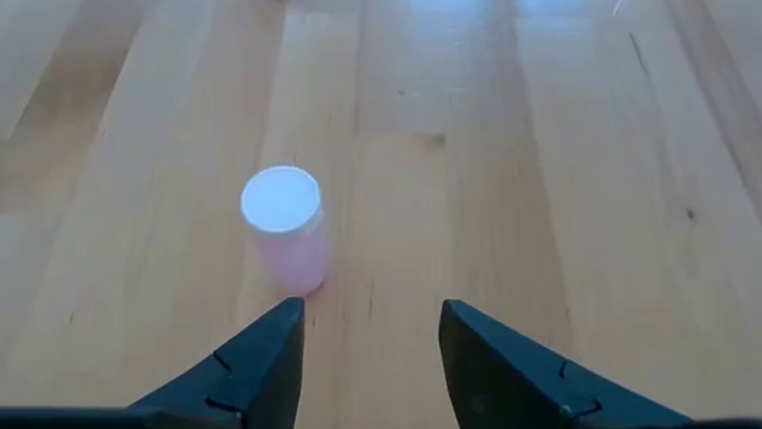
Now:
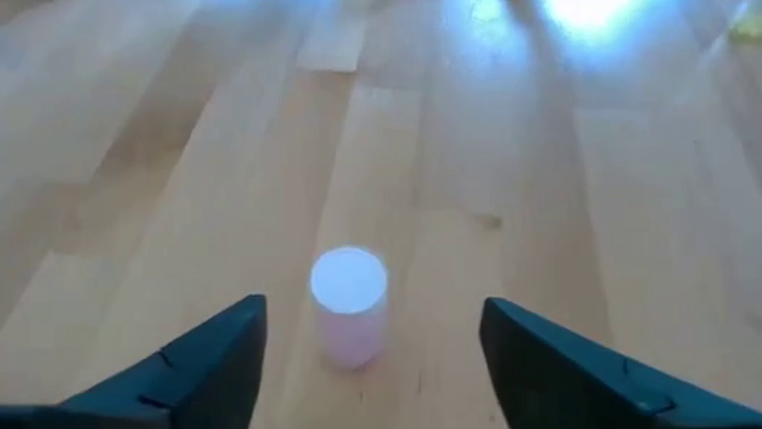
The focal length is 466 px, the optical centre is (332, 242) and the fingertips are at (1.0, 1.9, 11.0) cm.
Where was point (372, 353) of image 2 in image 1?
[319, 275]
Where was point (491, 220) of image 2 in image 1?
[434, 138]
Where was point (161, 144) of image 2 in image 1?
[86, 90]
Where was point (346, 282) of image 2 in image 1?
[279, 200]
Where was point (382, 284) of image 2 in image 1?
[316, 197]
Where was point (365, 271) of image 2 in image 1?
[298, 188]
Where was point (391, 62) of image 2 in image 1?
out of view
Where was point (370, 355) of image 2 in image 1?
[318, 277]
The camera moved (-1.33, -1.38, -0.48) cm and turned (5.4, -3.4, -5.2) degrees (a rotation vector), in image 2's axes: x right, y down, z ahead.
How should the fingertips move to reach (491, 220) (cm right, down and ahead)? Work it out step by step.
Match in image 1: (434, 138)
Lens distortion: small
Without the rotation = (434, 138) rotated by (-5.4, 3.4, 5.2) degrees = (469, 193)
Disparity in y = 193 − 220 = -27 px
Pixels from centre = 193 − 242 = -49 px
Depth = (focal length × move down − pixels from centre × move ahead) ÷ disparity = (466 × (-1.38) − (-49) × (-0.48)) ÷ (-27) = (-643.08 − 23.52) ÷ (-27) = -666.6 ÷ (-27) = 24.7 cm
Right of the camera = (x − centre x) × depth ÷ focal length = (491 − 332) × 24.7 ÷ 466 = 8.4 cm
Down from the camera = (y − centre y) × depth ÷ focal length = (220 − 242) × 24.7 ÷ 466 = -1.2 cm
From the fingertips = (right, down, depth) − fingertips = (8.4, -1.2, 24.7) − (1.0, 1.9, 11.0) = (7.4, -3.1, 13.7) cm
Would closing now pinch that exact spot? no
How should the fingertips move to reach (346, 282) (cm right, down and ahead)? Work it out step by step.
Match in image 1: (279, 200)
Lens distortion: small
Without the rotation = (279, 200) rotated by (-5.4, 3.4, 5.2) degrees = (309, 241)
Disparity in y = 241 − 282 = -41 px
Pixels from centre = 241 − 242 = -1 px
Depth = (focal length × move down − pixels from centre × move ahead) ÷ disparity = (466 × (-1.38) − (-1) × (-0.48)) ÷ (-41) = (-643.08 − 0.48) ÷ (-41) = -643.56 ÷ (-41) = 15.7 cm
Right of the camera = (x − centre x) × depth ÷ focal length = (346 − 332) × 15.7 ÷ 466 = 0.5 cm
Down from the camera = (y − centre y) × depth ÷ focal length = (282 − 242) × 15.7 ÷ 466 = 1.3 cm
From the fingertips = (right, down, depth) − fingertips = (0.5, 1.3, 15.7) − (1.0, 1.9, 11.0) = (-0.5, -0.6, 4.7) cm
Would closing now pinch that exact spot? no
